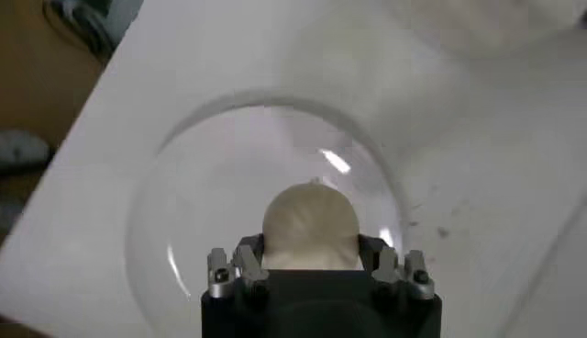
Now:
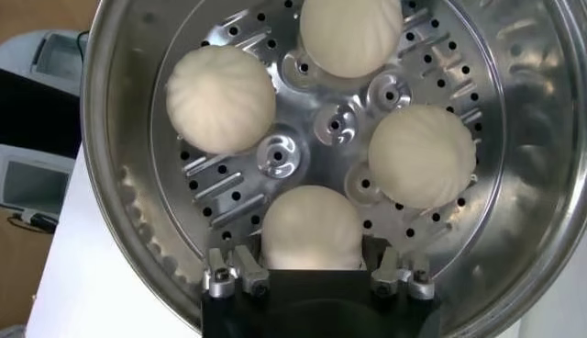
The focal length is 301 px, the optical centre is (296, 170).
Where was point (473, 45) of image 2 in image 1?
out of view
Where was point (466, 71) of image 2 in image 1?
out of view
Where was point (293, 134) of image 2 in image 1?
out of view
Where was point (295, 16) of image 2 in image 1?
out of view
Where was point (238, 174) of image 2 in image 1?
out of view
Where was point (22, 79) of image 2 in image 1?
out of view
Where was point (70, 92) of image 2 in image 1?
out of view
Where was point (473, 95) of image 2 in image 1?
out of view
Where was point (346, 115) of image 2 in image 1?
out of view
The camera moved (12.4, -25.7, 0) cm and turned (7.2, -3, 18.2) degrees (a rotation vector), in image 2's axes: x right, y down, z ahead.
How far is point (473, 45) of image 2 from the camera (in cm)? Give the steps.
In image 1: out of view, so can't triangulate
Depth by eye ≈ 24.2 cm
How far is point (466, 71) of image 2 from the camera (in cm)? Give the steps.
In image 1: out of view, so can't triangulate
Depth by eye ≈ 24.4 cm
